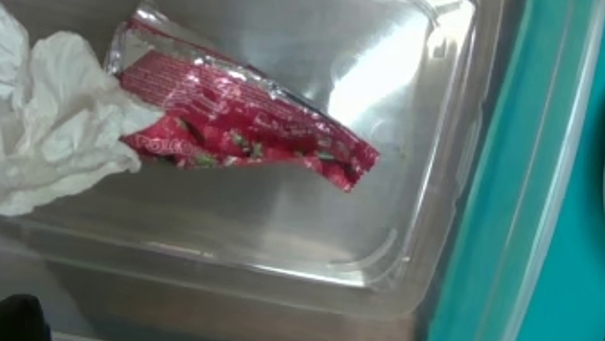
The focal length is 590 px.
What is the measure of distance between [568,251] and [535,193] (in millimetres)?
132

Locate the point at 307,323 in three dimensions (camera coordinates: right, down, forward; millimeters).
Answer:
(3, 81, 319)

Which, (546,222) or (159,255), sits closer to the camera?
(546,222)

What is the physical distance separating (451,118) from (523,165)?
3.46 inches

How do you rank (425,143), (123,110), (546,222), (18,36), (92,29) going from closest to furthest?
(546,222), (123,110), (18,36), (92,29), (425,143)

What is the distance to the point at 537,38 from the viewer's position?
0.284m

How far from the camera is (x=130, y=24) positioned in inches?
10.25

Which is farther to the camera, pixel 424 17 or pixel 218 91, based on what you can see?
pixel 424 17

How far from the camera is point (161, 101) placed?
9.95 inches

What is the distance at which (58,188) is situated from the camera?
272mm

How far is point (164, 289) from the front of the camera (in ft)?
1.015

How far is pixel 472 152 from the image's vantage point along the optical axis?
0.301 m

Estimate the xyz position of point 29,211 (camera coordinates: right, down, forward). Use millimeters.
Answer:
(-128, 19, 284)

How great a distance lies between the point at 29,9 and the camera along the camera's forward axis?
0.277 metres

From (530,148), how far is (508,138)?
84 millimetres

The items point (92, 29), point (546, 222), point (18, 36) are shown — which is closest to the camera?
point (546, 222)

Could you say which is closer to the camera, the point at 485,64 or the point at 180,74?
the point at 180,74

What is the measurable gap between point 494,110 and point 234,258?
154 millimetres

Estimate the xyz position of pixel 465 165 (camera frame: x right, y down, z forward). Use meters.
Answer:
(0.085, -0.003, 0.303)

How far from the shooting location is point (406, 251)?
12.36 inches

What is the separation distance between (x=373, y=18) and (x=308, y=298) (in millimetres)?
149

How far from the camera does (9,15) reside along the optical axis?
0.832 feet

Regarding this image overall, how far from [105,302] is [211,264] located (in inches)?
2.24
